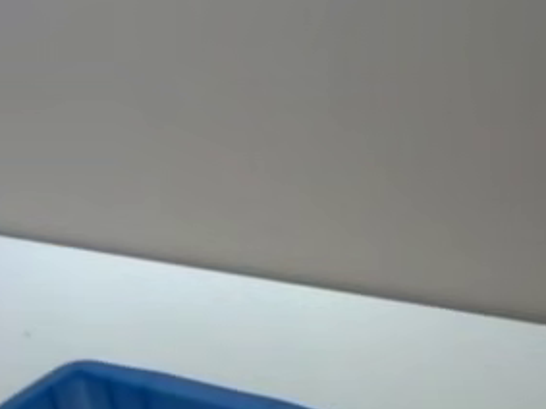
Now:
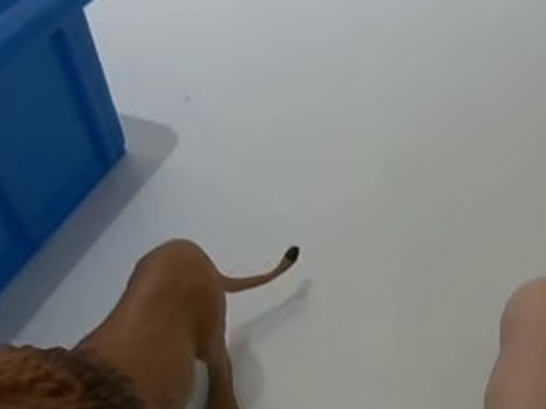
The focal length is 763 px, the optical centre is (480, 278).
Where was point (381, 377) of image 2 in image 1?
out of view
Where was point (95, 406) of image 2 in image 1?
out of view
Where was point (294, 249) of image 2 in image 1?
out of view
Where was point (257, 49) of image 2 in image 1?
out of view
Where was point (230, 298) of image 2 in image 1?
out of view
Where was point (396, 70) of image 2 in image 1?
out of view
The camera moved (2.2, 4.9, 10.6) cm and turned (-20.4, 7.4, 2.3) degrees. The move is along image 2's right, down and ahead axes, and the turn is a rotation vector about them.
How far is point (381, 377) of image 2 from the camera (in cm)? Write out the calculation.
Match in image 1: out of view, so can't triangulate
Estimated depth ≈ 22.4 cm
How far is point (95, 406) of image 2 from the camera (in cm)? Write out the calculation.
Match in image 1: out of view, so can't triangulate
Estimated depth ≈ 14.2 cm
